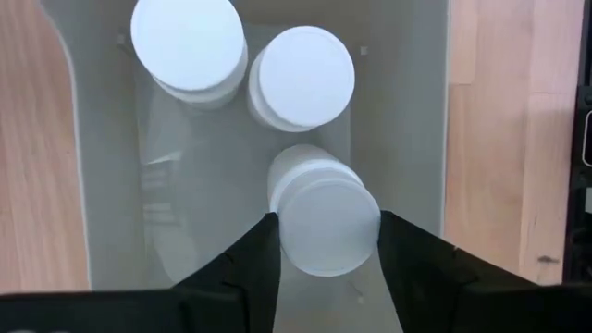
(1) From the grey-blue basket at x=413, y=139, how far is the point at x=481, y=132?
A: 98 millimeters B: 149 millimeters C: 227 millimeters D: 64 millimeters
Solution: A
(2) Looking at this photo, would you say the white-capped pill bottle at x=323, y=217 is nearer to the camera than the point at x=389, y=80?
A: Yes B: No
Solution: A
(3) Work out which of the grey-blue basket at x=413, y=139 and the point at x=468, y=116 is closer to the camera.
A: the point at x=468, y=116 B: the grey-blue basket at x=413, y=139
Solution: B
